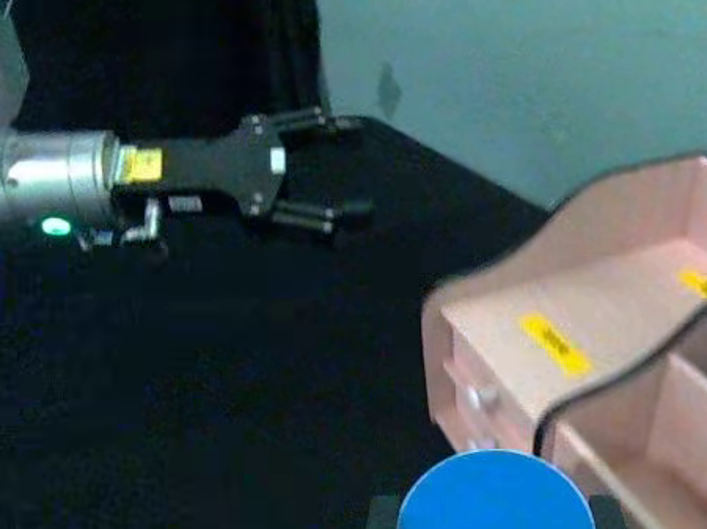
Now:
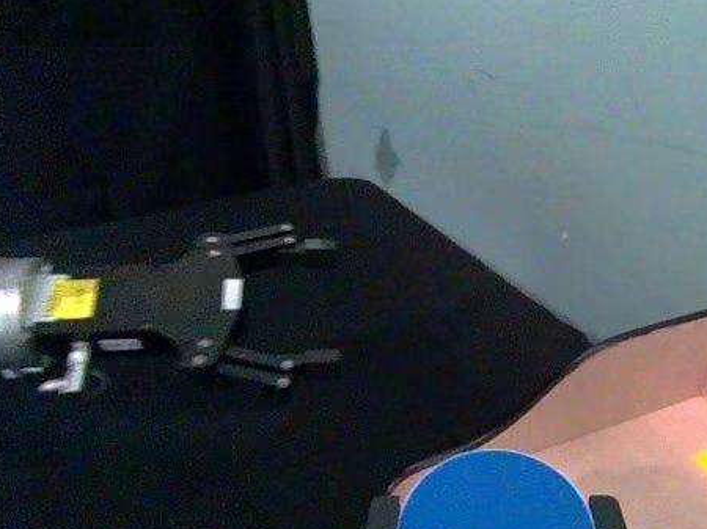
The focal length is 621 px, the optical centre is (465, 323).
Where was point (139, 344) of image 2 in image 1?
[199, 204]
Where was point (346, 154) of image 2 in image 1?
[348, 96]
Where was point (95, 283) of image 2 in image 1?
[159, 151]
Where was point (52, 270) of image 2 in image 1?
[123, 142]
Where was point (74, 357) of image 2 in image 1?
[150, 211]
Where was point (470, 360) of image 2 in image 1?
[478, 249]
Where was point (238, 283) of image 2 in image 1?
[282, 152]
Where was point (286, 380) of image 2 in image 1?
[330, 227]
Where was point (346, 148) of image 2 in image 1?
[348, 91]
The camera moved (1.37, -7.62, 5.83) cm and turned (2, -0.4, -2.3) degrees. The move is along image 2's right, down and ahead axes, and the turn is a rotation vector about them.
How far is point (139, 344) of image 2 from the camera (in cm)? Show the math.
In image 1: (199, 204)
Lens distortion: small
Without the rotation = (199, 204) rotated by (-2, 0.4, 2.3) degrees = (210, 216)
Shift in y = 216 − 344 = -128 px
Pixels from centre = 216 − 323 = -107 px
Depth = (focal length × move down − pixels from centre × move ahead) ÷ shift = (621 × (-7.62) − (-107) × 5.83) ÷ (-128) = (-4732.02 − (-623.81)) ÷ (-128) = -4108.21 ÷ (-128) = 32.1 cm
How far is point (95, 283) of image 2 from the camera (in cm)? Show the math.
In image 1: (159, 151)
Lens distortion: small
Without the rotation = (159, 151) rotated by (-2, 0.4, 2.3) degrees = (174, 163)
Shift in y = 163 − 283 = -120 px
Pixels from centre = 163 − 323 = -160 px
Depth = (focal length × move down − pixels from centre × move ahead) ÷ shift = (621 × (-7.62) − (-160) × 5.83) ÷ (-120) = (-4732.02 − (-932.8)) ÷ (-120) = -3799.22 ÷ (-120) = 31.7 cm
